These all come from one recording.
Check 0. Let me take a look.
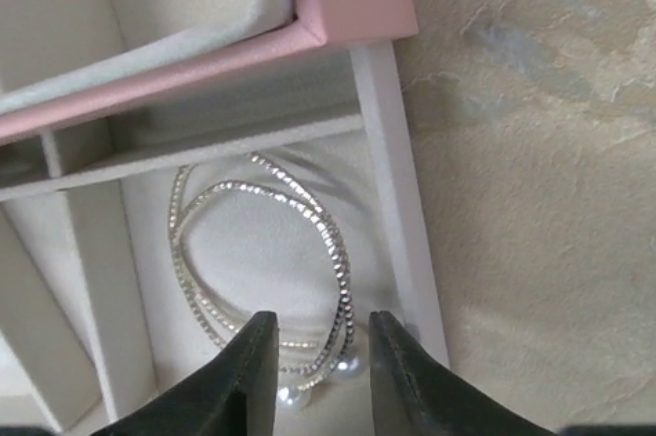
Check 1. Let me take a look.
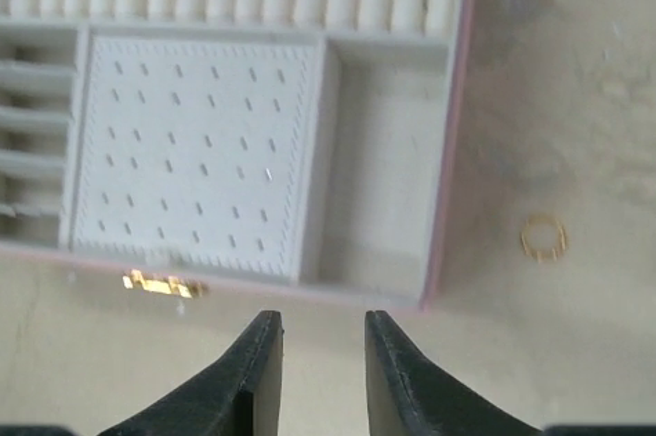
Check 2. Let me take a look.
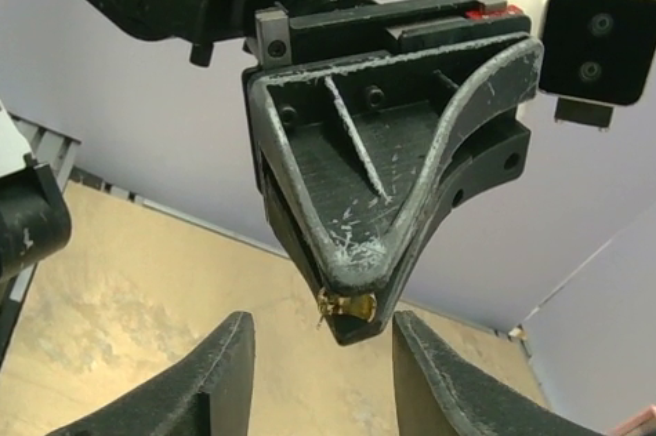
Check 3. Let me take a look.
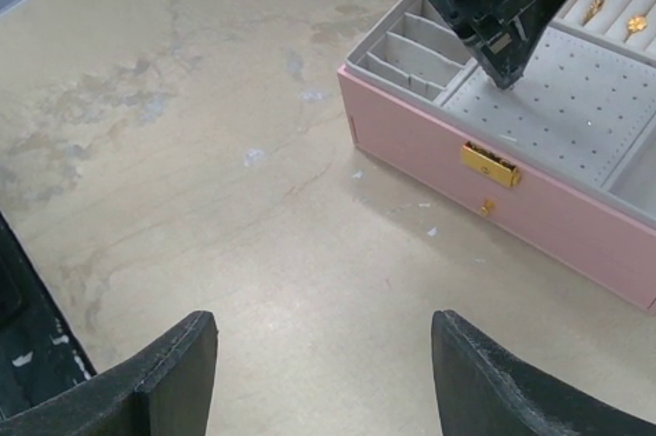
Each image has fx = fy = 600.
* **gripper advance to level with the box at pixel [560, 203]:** 145 millimetres
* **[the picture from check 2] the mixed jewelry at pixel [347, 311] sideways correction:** 6 millimetres to the right
